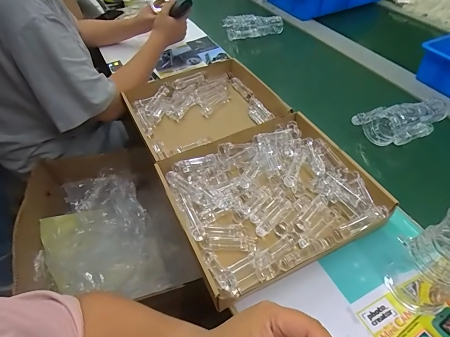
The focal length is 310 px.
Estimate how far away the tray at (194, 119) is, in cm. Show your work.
Edges: (130, 133), (266, 85)
Actual size ≈ 33.4 cm
Size in the image = √((266 - 130)² + (133 - 85)²) = 144 px
Distance from the camera = focal length · actual size / size in the image = 310 · 33.4 / 144 = 71.9 cm
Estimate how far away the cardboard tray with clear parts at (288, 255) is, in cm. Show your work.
Edges: (206, 285), (398, 202)
Actual size ≈ 36.2 cm
Size in the image = √((398 - 206)² + (285 - 202)²) = 209 px
Distance from the camera = focal length · actual size / size in the image = 310 · 36.2 / 209 = 53.7 cm
